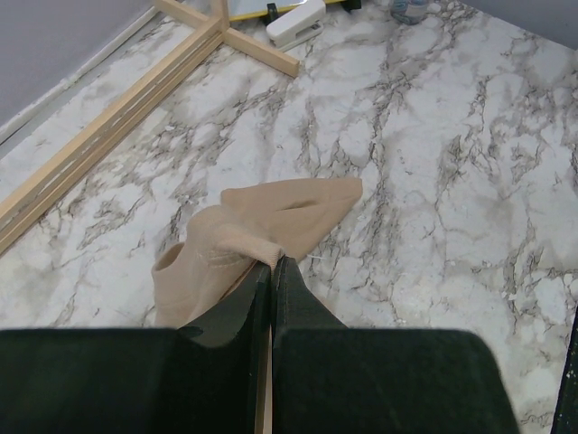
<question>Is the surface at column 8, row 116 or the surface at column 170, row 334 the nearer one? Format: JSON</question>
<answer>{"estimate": "surface at column 170, row 334"}</answer>
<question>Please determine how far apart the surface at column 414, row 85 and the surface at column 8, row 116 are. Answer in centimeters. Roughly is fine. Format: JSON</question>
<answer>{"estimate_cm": 58}</answer>
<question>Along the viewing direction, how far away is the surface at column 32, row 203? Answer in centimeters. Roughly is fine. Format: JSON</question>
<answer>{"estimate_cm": 39}</answer>
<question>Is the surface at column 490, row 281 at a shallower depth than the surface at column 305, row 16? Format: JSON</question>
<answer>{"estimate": true}</answer>
